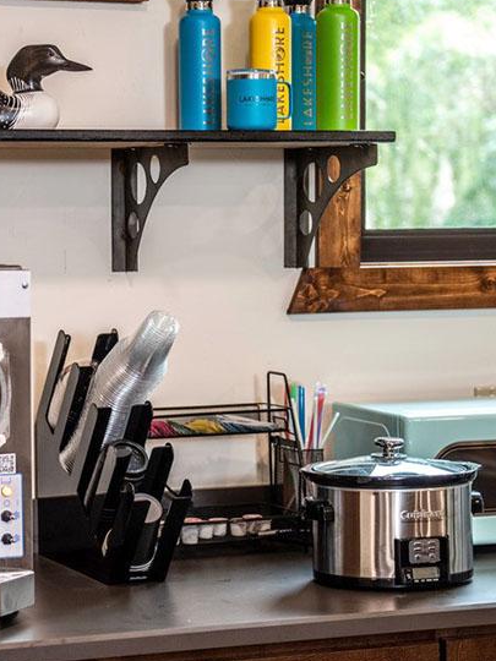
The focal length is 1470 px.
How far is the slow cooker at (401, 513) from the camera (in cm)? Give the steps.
Edge pixels: (302, 502), (481, 502)
Physical size ≈ 30.1 cm
Size in the image = 481 - 302 = 179 px
Depth = focal length × physical size / size in the image = 1470 × 30.1 / 179 = 247.2 cm
